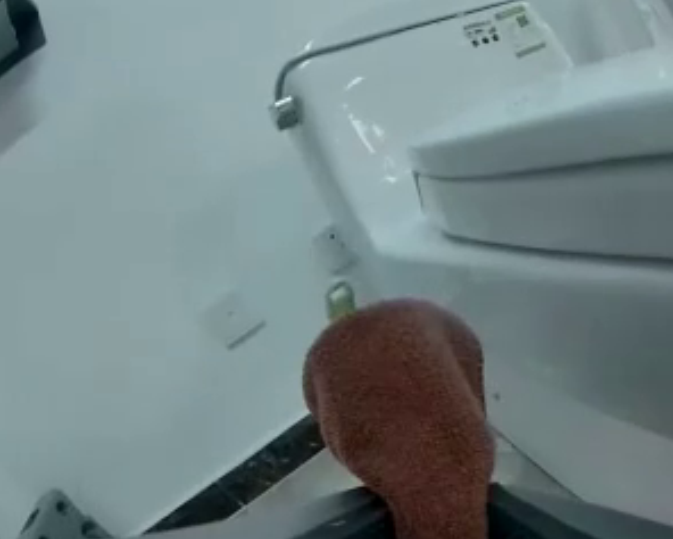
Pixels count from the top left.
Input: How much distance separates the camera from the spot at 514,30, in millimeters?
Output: 386 mm or so.
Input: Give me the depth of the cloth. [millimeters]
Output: About 81 mm.
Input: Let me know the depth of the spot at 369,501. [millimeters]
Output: That's 82 mm.
